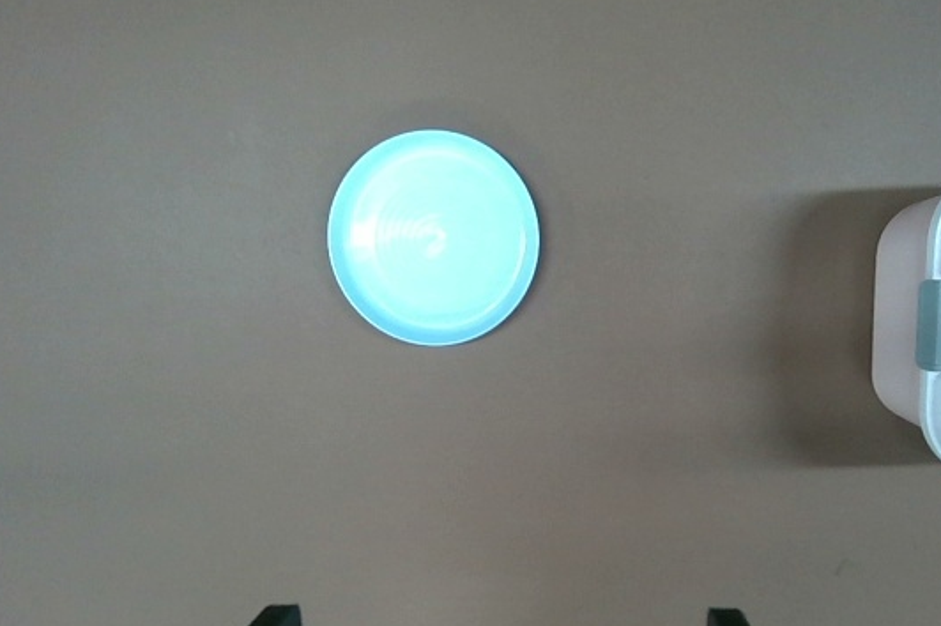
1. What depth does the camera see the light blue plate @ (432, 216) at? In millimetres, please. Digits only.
606
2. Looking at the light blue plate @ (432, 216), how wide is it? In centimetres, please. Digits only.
18.3
